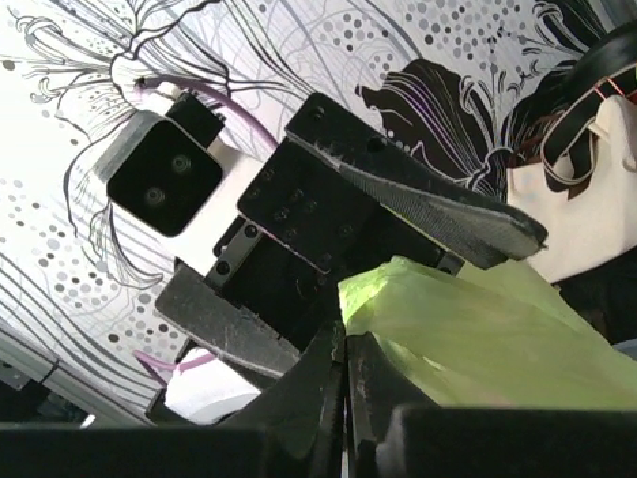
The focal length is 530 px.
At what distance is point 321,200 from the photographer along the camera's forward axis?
0.736 ft

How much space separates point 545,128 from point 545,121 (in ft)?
0.070

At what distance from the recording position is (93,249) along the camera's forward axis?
0.802m

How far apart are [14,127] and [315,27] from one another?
43.8 cm

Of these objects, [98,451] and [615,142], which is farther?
[615,142]

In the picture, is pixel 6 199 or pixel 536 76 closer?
pixel 6 199

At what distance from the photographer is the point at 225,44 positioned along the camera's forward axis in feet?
2.515

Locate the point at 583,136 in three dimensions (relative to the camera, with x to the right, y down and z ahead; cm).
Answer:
(39.7, -15.3, 77.9)

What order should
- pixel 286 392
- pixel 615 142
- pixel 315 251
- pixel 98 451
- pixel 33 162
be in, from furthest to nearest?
1. pixel 33 162
2. pixel 615 142
3. pixel 315 251
4. pixel 286 392
5. pixel 98 451

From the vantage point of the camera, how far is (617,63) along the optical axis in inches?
29.01

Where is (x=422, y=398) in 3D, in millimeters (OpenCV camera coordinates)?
(18, 27, 87)

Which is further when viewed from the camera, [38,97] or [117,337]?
[117,337]

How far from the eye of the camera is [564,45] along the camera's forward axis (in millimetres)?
889

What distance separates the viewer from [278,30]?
2.553 ft

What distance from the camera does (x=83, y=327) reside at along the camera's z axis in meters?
0.830

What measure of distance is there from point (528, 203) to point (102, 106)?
0.668m

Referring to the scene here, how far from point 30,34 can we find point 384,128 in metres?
0.509

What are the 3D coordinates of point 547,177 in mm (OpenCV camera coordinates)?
(361, -96, 819)

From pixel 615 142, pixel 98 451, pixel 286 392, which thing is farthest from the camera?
pixel 615 142

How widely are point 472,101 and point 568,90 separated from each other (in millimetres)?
148

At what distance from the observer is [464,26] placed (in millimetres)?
839

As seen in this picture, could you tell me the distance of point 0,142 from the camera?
734mm

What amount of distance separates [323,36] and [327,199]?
636 mm
